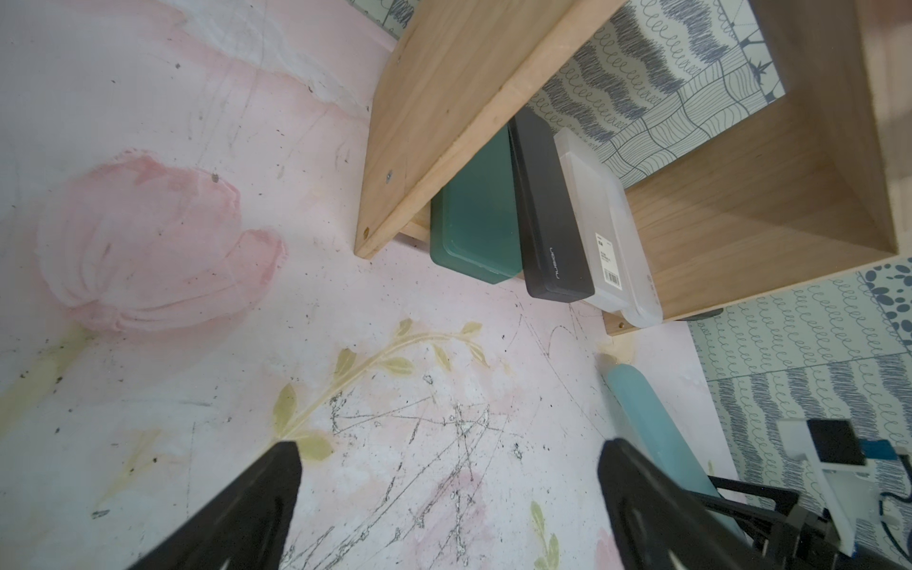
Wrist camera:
<question>In the image from the wrist camera, what shift lines the gripper up on the green case at (473, 206)?</question>
<answer>1.7 cm to the right, 2.6 cm up.</answer>
<question>If the gripper were to line up with the black case at (555, 268), would it shift left or right?</question>
<answer>Right.</answer>
<question>What is the projected distance from the fingertips to the barcode label at (606, 248) along the approach direction?</question>
<answer>About 25.9 cm.</answer>
<question>Side of the barcode label at (606, 248) with respect to the end effector: left or right?</question>
<answer>Right.</answer>
<question>How much approach distance remains between the fingertips and the black case at (555, 268)?</question>
<answer>About 18.2 cm.</answer>
